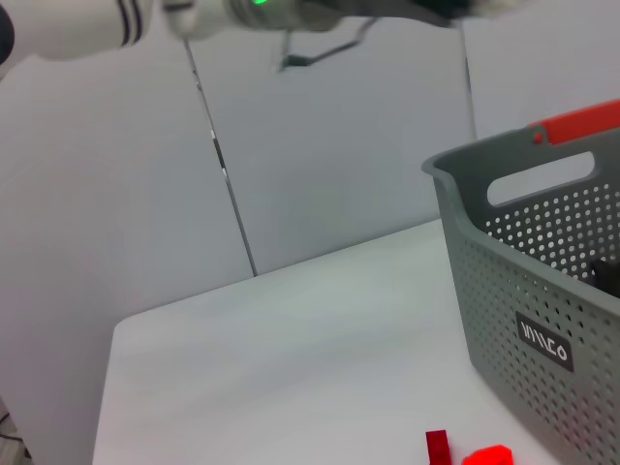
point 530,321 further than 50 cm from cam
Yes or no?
No
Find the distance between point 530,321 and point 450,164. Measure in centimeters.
17.2 cm
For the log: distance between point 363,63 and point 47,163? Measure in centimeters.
46.1 cm
